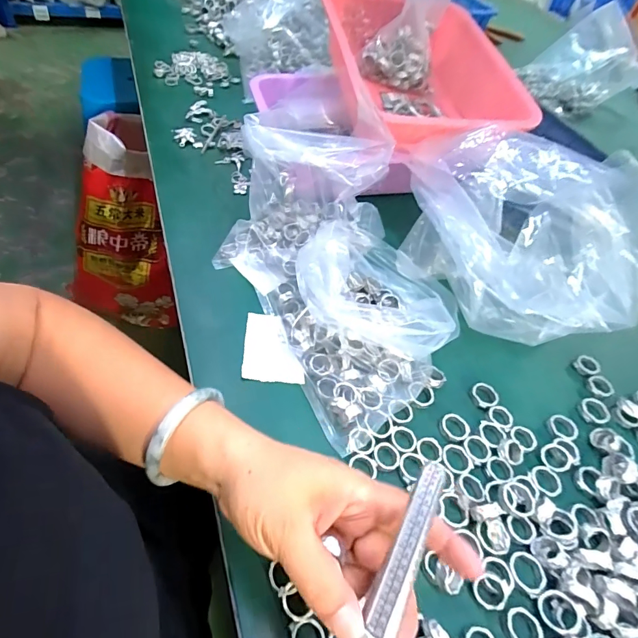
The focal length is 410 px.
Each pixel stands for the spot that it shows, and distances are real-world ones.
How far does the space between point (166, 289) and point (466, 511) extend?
0.928 meters

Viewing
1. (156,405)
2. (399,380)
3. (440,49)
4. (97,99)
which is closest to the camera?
(156,405)

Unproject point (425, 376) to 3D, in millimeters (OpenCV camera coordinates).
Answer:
(90, 48, 393)

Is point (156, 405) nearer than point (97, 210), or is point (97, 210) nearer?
point (156, 405)

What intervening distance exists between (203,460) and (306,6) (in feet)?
2.712

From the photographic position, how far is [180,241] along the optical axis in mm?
445

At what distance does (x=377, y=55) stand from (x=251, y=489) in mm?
588

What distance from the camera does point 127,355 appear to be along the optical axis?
0.277 metres

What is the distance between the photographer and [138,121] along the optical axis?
85.5 cm

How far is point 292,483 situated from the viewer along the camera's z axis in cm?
23.0

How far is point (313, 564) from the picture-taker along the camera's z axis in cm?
21.0

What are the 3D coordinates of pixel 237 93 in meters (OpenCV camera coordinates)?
(-0.139, -0.380, 0.642)

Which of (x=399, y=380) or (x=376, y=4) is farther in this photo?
(x=376, y=4)

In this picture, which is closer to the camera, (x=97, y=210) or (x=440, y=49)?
(x=440, y=49)

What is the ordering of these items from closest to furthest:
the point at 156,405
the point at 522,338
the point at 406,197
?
the point at 156,405
the point at 522,338
the point at 406,197

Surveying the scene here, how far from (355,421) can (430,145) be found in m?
0.318

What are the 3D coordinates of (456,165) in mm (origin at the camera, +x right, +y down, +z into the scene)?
(136, -159, 431)

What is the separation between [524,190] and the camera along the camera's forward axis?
41.5 centimetres

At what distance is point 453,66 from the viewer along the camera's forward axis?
0.650m

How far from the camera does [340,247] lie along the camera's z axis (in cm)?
39.2

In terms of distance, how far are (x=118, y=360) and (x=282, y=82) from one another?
0.473 meters

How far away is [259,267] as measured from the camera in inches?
17.03

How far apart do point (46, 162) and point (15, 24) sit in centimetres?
124.7
